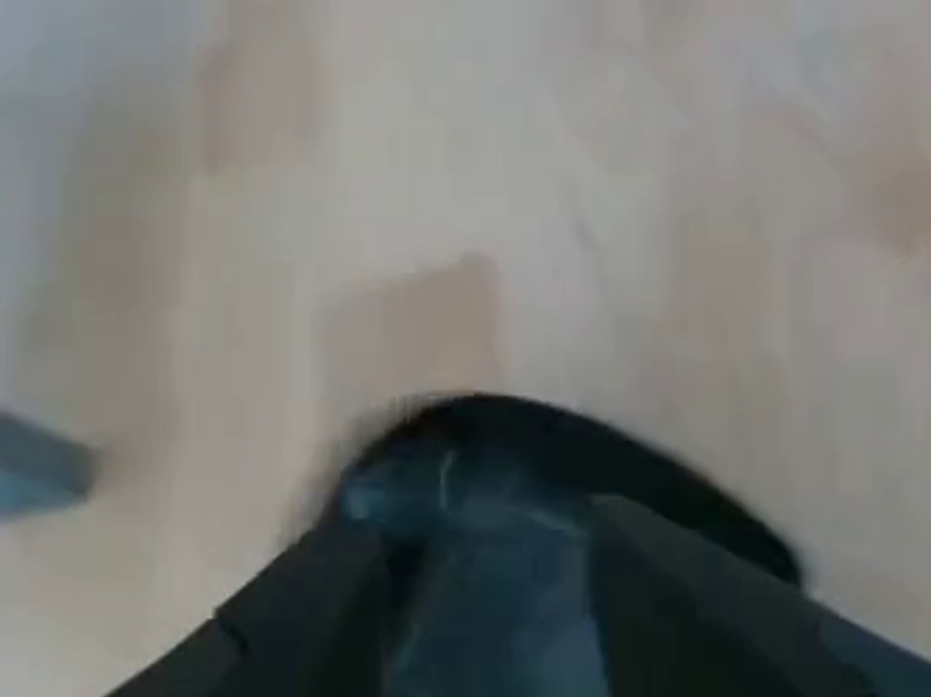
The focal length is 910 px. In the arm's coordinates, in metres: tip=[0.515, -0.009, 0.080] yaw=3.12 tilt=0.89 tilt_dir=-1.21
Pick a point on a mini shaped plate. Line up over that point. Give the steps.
Mini shaped plate: at (522, 592)
Going straight down, the gripper lands at: (613, 628)
Gap right in the image ≈ -0.011 m
Gap up in the image ≈ 0.004 m
Image right, in the arm's axes = (cos(yaw), sin(yaw)) = (cos(3.12), sin(3.12)) = (-1.000, 0.022)
Image up, in the arm's axes = (-sin(yaw), cos(yaw)) = (-0.022, -1.000)
Move = gap right * image right + gap up * image up = -0.011 * (-1.000, 0.022) + 0.004 * (-0.022, -1.000) = (0.011, -0.004) m
Target = tip + move = (0.515, -0.009) + (0.011, -0.004) = (0.526, -0.013) m
Length of the move = sqrt(0.011^2 + (-0.004)^2) = 0.012 m
Already lined up (within 0.02 m)? 0.012 < 0.02, so yes
